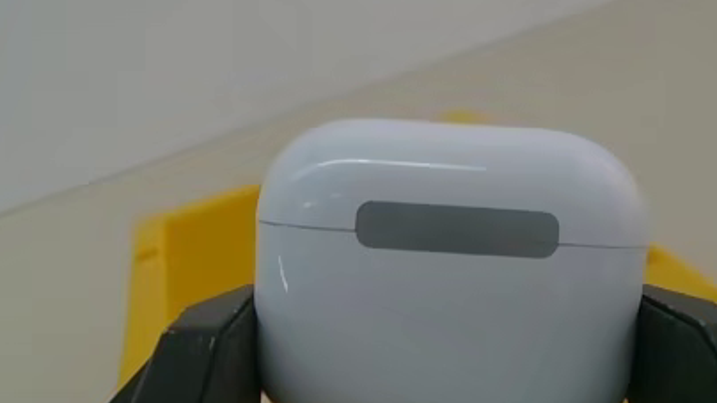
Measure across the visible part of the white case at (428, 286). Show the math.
Real span ≈ 4.8 cm
Opposite edges: (258, 274), (639, 301)
Span in the image = √((639 − 258)² + (301 − 274)²) = 382 px
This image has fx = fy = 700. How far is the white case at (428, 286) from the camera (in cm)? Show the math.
Distance = focal length × real span ÷ span in the image = 700 × 4.8 ÷ 382 = 8.8 cm
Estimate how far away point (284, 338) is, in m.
0.087
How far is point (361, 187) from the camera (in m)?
0.084
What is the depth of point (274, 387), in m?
0.090
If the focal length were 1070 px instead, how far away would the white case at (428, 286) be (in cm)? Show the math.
Distance = focal length × real span ÷ span in the image = 1070 × 4.8 ÷ 382 = 13.4 cm
